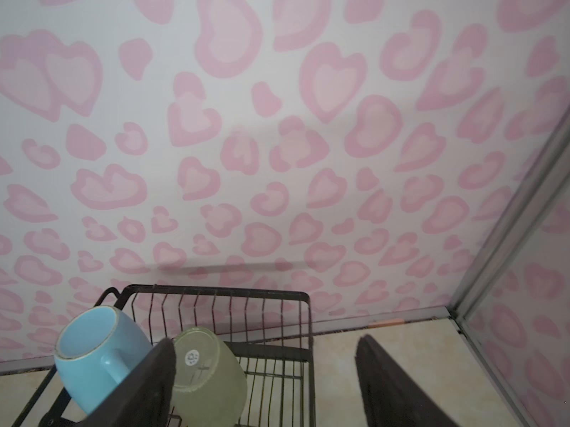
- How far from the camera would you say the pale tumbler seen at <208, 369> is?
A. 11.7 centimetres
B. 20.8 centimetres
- B.
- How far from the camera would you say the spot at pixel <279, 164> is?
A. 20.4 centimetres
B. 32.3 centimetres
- B.
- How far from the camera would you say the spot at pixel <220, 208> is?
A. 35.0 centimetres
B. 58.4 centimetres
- A.
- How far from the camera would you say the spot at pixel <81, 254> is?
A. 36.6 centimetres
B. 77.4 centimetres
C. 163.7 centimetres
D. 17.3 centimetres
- A.
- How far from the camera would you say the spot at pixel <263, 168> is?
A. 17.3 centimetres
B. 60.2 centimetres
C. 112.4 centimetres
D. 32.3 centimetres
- D.
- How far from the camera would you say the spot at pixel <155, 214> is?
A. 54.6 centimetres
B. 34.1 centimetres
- B.
